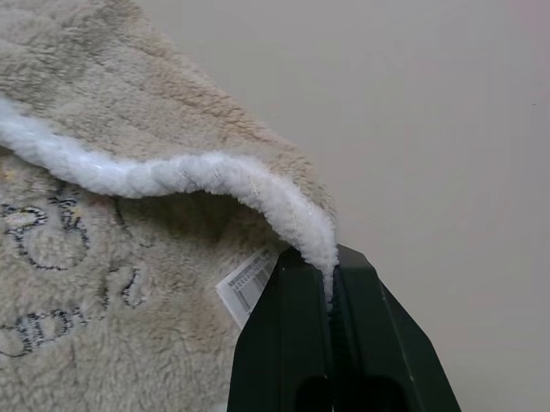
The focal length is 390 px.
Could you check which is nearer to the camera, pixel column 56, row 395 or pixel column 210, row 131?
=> Pixel column 56, row 395.
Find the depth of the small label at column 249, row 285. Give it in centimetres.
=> 9.6 cm.
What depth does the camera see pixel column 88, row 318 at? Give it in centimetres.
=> 8.4 cm.
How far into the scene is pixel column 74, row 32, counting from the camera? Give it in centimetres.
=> 10.2 cm.
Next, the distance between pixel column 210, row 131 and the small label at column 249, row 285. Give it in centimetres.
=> 4.3 cm.
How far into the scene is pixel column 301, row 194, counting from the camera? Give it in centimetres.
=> 8.2 cm.
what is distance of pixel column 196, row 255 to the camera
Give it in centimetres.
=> 9.7 cm.
